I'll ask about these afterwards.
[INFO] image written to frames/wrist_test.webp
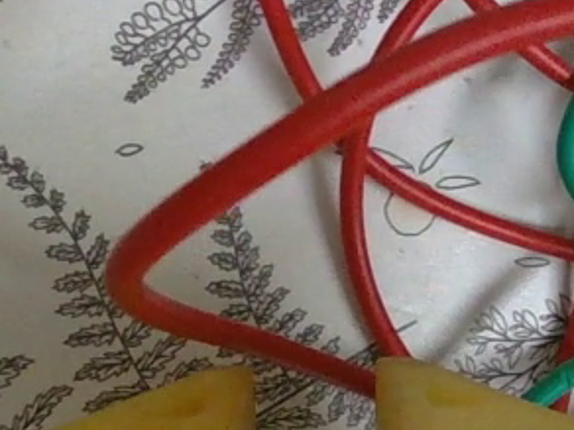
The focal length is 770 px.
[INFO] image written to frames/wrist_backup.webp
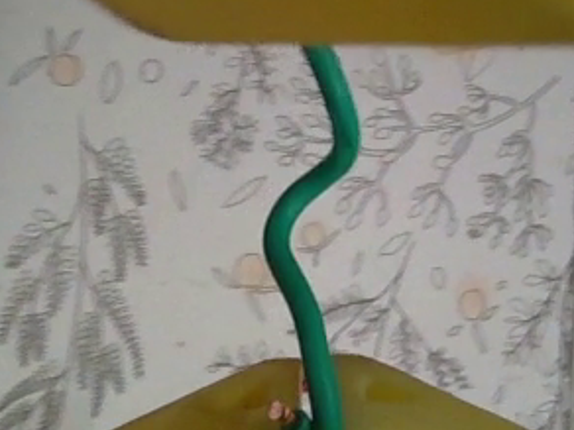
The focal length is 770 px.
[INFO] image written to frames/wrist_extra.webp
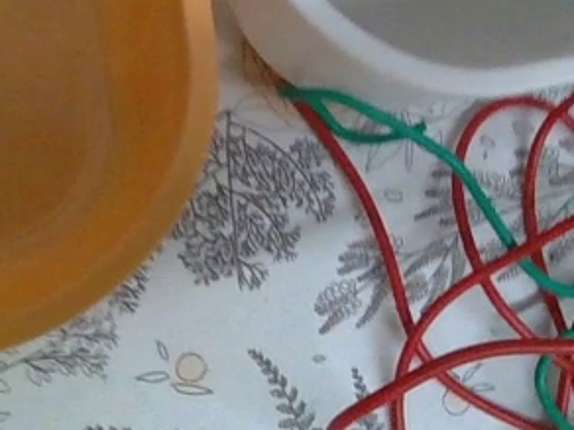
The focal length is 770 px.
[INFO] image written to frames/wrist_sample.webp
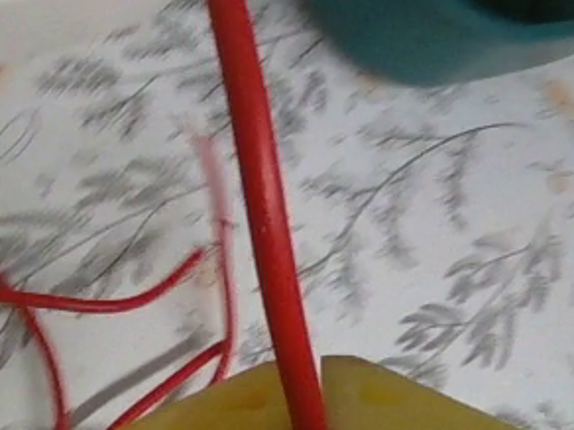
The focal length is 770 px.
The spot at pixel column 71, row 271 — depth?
Along the camera's viewing axis, the spot at pixel column 71, row 271 is 8.6 inches out.

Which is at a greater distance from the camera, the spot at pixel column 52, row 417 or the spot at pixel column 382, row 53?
Given the spot at pixel column 52, row 417 and the spot at pixel column 382, row 53, the farther one from the lens is the spot at pixel column 382, row 53.

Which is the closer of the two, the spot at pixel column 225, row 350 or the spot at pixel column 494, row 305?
Of the spot at pixel column 225, row 350 and the spot at pixel column 494, row 305, the shallower in depth is the spot at pixel column 225, row 350.

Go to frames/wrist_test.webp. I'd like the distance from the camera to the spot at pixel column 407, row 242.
From the lens, the spot at pixel column 407, row 242 is about 4.4 inches away.

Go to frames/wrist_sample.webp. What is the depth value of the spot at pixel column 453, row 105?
Along the camera's viewing axis, the spot at pixel column 453, row 105 is 11.5 inches out.

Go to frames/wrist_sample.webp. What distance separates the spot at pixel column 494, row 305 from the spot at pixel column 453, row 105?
The spot at pixel column 453, row 105 lies at a distance from the spot at pixel column 494, row 305 of about 3.0 inches.

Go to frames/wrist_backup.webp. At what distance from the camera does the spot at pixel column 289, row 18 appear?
The spot at pixel column 289, row 18 has a depth from the camera of 1.8 inches.

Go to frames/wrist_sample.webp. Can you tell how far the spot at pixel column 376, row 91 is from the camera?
The estimated depth of the spot at pixel column 376, row 91 from the camera is 11.0 inches.

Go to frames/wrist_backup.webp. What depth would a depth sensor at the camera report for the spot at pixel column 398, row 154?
The camera sees the spot at pixel column 398, row 154 at a depth of 9.0 inches.

